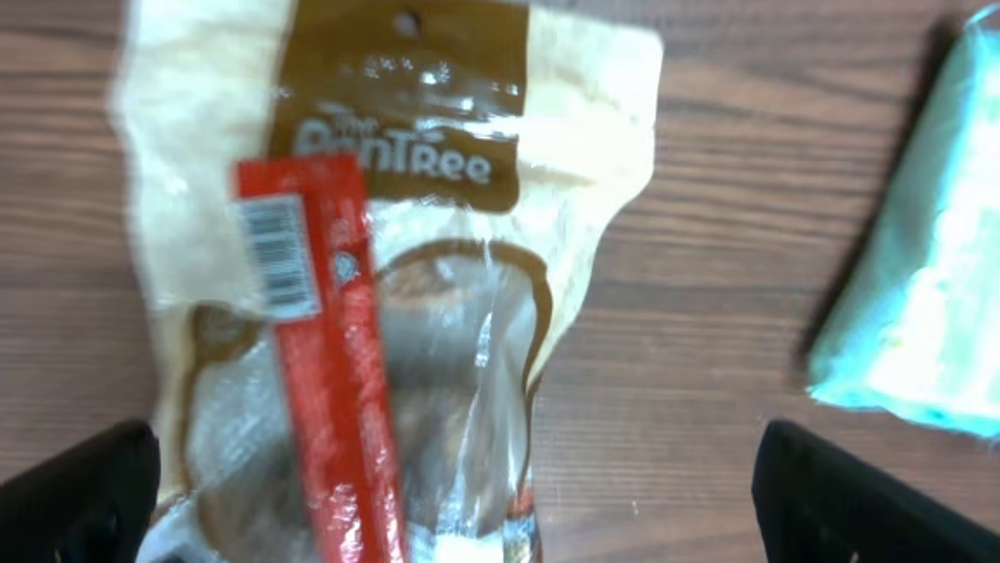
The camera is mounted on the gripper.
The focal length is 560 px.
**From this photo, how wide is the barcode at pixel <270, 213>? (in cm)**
1.4 cm

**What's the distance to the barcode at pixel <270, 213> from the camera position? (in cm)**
14.6 cm

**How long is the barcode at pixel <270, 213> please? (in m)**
0.033 m

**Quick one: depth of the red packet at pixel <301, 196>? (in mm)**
146 mm

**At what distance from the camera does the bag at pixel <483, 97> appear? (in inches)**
6.5 in

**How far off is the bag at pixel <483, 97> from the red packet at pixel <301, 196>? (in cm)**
6.0 cm

